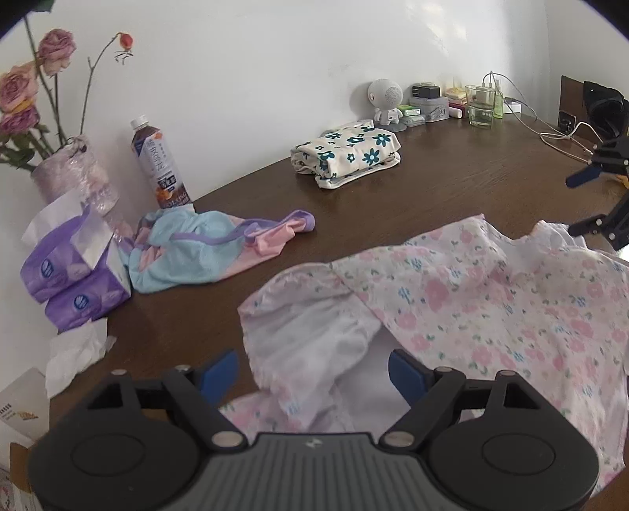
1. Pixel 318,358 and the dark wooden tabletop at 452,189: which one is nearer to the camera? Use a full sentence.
Of pixel 318,358 and the dark wooden tabletop at 452,189, the one in front from the camera's view is pixel 318,358.
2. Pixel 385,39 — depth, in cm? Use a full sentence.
From the viewpoint of this photo, pixel 385,39 is 52.9 cm away.
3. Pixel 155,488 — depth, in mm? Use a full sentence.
The range from the camera to pixel 155,488 is 40 mm.
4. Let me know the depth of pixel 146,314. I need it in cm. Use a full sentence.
Pixel 146,314 appears at a camera distance of 33.8 cm.
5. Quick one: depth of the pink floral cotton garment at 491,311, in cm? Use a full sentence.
The distance between the lens and the pink floral cotton garment at 491,311 is 23.3 cm.
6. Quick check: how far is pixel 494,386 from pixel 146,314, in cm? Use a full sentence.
Pixel 146,314 lies at a distance from pixel 494,386 of about 38.1 cm.
